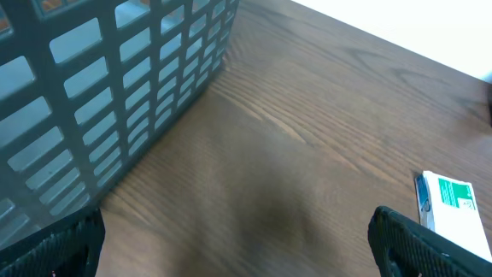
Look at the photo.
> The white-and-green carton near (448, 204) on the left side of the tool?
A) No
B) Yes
A
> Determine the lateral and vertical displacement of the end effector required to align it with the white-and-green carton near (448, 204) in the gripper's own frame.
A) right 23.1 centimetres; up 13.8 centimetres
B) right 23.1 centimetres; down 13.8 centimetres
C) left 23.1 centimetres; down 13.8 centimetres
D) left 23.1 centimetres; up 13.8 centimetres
B
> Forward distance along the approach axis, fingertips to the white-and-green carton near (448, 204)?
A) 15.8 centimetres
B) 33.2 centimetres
A
